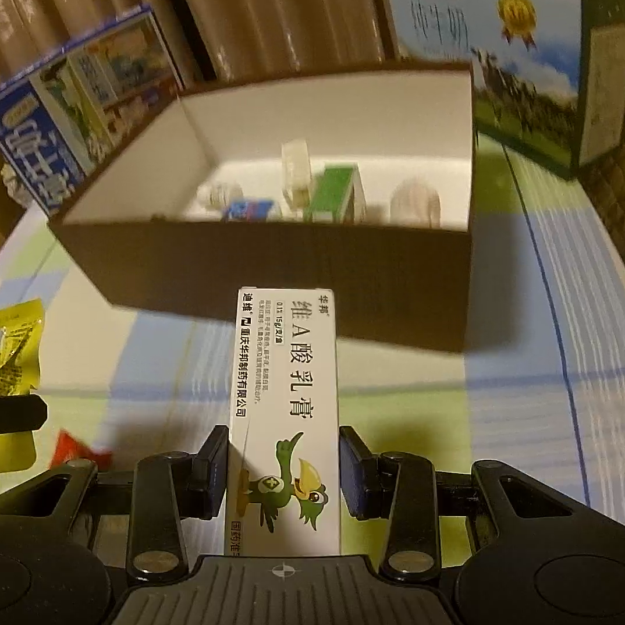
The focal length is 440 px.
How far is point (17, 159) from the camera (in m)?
0.51
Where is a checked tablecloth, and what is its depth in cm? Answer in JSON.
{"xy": [546, 384], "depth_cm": 26.1}
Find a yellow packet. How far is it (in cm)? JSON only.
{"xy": [11, 337], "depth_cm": 22.8}
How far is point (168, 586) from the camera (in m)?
0.05
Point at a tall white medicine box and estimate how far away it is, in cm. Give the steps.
Pixel: (287, 384)
Opposite edges: (230, 421), (339, 423)
Size in the image = sqrt((339 - 230)^2 + (423 - 421)^2) = 109 px
Physical size ≈ 3.4 cm
Distance from the camera = focal length * physical size / size in the image = 440 * 3.4 / 109 = 13.7 cm
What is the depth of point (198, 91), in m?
0.45
